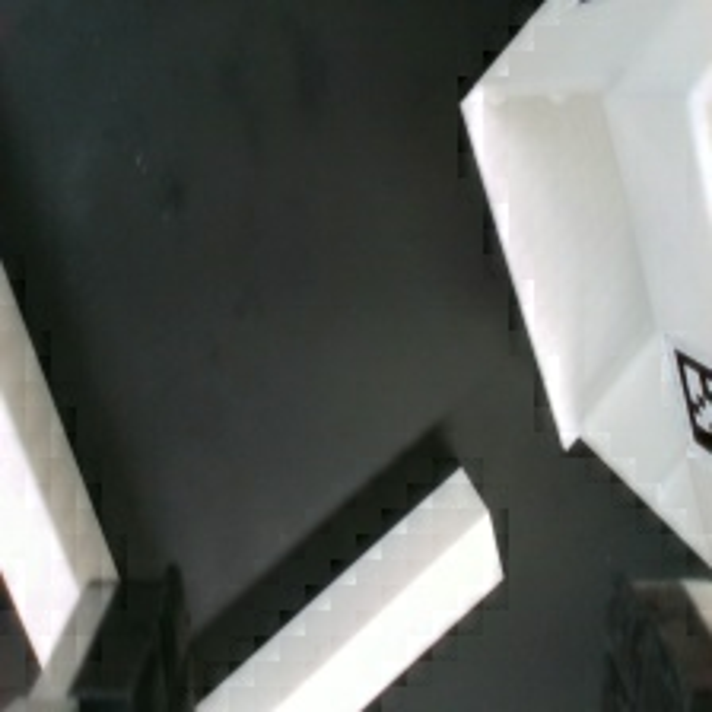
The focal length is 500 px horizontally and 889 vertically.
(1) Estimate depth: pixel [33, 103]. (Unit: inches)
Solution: 7.4
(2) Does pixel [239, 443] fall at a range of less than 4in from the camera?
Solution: No.
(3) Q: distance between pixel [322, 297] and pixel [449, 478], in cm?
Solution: 8.2
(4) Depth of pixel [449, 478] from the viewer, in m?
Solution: 0.247
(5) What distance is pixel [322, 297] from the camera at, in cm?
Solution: 22.1
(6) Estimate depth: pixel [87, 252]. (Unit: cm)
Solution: 19.9
